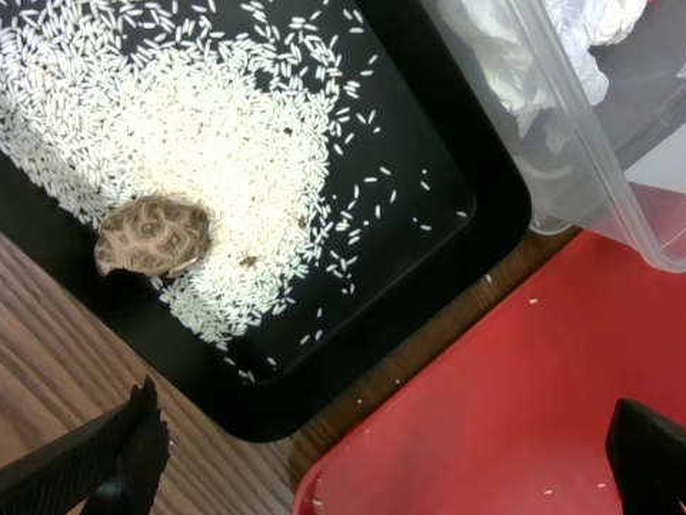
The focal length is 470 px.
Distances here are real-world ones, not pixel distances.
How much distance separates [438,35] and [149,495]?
0.19m

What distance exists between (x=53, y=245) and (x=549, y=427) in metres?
0.31

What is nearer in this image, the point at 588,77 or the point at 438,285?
the point at 588,77

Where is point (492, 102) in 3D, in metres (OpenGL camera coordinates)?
(0.071, 0.074, -0.215)

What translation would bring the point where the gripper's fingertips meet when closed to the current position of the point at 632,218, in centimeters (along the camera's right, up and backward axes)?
(10.1, 4.9, -6.9)

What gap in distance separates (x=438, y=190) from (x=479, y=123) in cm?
5.1

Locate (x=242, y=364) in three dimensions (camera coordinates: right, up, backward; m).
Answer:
(-0.054, -0.058, -0.257)

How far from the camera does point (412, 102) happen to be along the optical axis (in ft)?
0.79

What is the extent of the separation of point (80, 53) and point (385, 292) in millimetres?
181

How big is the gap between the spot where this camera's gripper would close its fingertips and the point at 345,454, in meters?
0.21

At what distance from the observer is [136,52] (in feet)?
0.69

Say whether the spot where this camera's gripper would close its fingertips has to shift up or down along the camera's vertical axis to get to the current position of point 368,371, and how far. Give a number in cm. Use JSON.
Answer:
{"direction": "down", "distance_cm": 2.2}

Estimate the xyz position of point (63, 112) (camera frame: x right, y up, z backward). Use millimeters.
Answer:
(-120, 63, -212)

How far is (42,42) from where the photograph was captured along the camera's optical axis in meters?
0.20

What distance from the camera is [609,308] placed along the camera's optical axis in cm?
29.8

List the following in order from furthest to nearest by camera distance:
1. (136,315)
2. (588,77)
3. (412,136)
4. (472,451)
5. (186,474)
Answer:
1. (472,451)
2. (186,474)
3. (412,136)
4. (136,315)
5. (588,77)

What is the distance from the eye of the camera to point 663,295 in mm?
305

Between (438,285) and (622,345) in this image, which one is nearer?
(438,285)

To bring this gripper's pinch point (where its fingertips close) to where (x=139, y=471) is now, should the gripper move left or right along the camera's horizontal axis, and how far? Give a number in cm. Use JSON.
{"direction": "left", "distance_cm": 4.6}

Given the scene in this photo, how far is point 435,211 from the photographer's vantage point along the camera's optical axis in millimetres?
257

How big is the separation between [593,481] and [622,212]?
26.7cm

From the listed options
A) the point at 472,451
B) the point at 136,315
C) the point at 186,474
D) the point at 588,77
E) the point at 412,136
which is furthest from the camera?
the point at 472,451

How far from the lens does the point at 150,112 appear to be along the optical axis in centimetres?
21.8

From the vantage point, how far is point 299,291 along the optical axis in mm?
253

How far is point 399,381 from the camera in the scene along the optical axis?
282mm

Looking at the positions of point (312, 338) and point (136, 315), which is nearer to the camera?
point (136, 315)

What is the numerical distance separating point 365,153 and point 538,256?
129 millimetres
